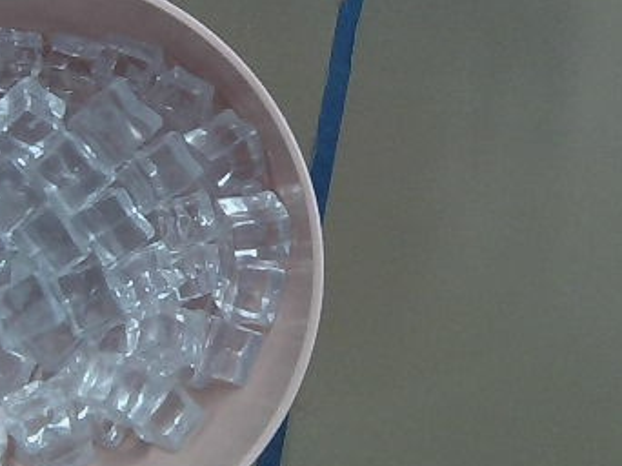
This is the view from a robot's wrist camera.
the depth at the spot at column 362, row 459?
38.1 centimetres

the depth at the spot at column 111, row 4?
28.6 centimetres

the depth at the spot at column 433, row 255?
37.6 centimetres

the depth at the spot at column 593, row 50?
37.2 centimetres

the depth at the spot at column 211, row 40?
27.4 centimetres

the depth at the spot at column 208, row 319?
32.6 centimetres

